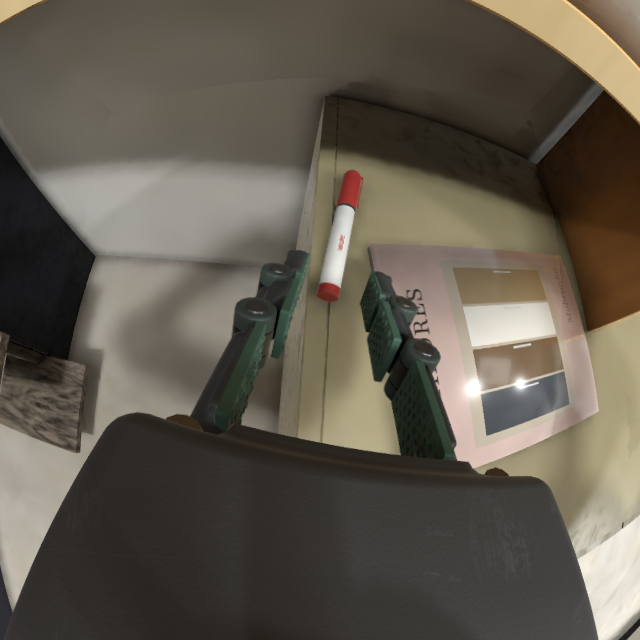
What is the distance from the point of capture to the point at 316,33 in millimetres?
249

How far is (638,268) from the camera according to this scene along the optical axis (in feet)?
0.681

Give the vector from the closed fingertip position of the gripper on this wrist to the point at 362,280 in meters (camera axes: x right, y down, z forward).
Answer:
(0.027, -0.019, 0.085)

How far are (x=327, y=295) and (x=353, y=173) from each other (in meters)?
0.128

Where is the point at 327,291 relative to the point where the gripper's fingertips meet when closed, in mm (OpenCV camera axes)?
(-3, -7, 58)

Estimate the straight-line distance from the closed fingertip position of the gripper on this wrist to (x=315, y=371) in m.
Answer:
0.077

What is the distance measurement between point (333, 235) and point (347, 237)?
0.038 ft

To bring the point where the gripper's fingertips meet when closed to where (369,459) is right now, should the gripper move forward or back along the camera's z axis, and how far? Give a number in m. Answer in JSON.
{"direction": "back", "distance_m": 0.116}

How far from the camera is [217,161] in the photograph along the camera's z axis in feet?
1.522

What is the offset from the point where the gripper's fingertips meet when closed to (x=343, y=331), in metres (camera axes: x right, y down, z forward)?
(0.009, 0.023, 0.069)

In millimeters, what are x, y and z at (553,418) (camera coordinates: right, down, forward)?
(233, 98, 235)

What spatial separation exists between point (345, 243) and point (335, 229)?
1.5 cm

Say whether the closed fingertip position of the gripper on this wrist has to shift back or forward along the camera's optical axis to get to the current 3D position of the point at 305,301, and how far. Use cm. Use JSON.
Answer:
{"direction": "forward", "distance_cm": 7.9}

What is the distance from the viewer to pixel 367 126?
32.4 centimetres

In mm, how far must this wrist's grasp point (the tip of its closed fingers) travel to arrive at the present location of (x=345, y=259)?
83

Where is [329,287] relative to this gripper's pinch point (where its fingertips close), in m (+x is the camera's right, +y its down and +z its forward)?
(-0.002, -0.010, 0.059)

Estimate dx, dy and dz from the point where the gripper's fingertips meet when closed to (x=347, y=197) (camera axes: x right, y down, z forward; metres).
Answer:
(0.016, -0.094, 0.088)

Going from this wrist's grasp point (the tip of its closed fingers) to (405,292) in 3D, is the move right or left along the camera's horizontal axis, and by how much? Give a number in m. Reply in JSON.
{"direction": "right", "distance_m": 0.062}

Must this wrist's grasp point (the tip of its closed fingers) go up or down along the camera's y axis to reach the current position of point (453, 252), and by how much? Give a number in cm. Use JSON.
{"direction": "up", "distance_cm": 5.0}

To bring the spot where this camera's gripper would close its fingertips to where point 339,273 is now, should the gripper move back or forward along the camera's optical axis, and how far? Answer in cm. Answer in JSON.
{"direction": "forward", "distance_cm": 6.6}
